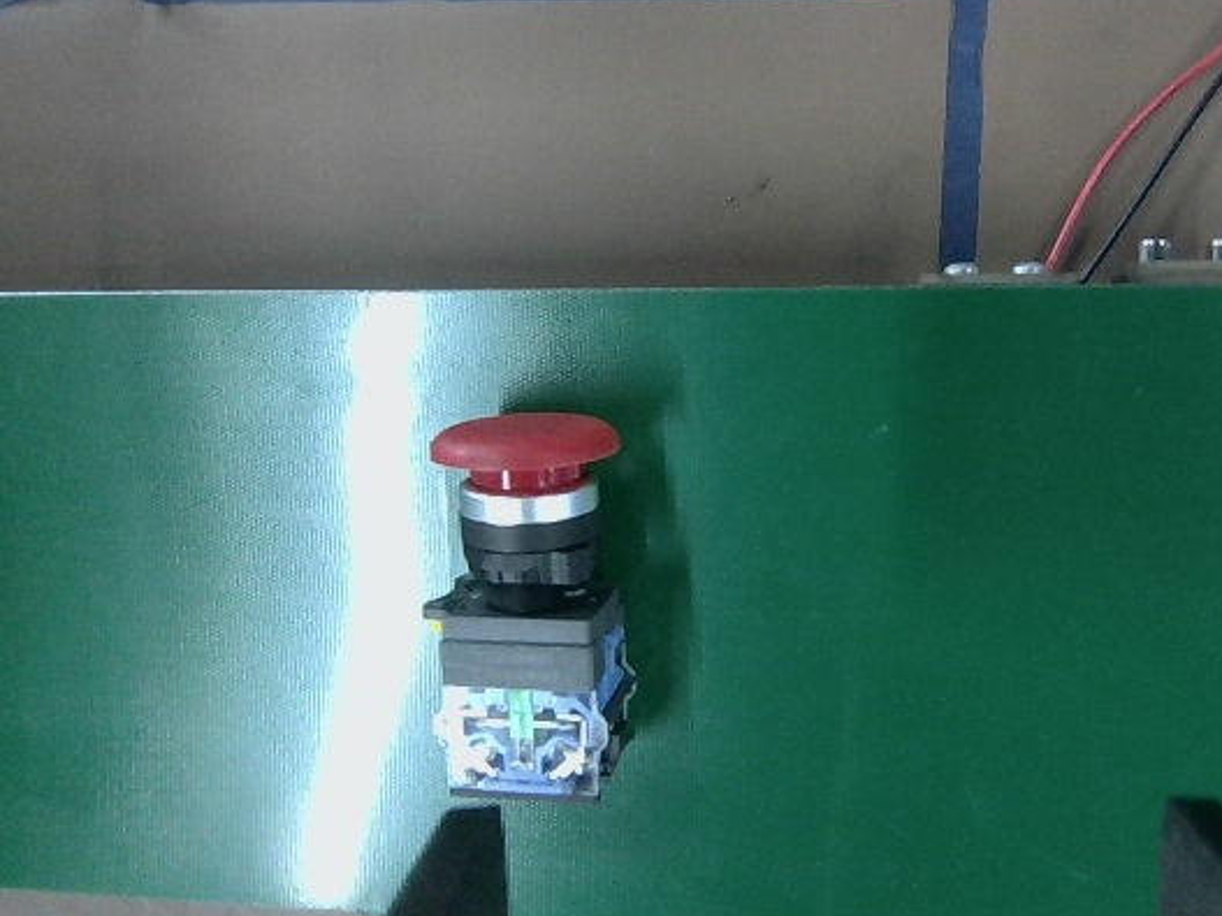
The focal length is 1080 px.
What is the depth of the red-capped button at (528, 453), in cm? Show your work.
Actual span ~ 3.8 cm
Edges: (432, 453), (613, 453)
Span in pixels = 613 - 432 = 181 px
Distance = focal length * actual span / span in pixels = 1080 * 3.8 / 181 = 22.7 cm
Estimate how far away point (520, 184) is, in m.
0.31
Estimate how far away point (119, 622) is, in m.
0.26
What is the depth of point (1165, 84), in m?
0.29
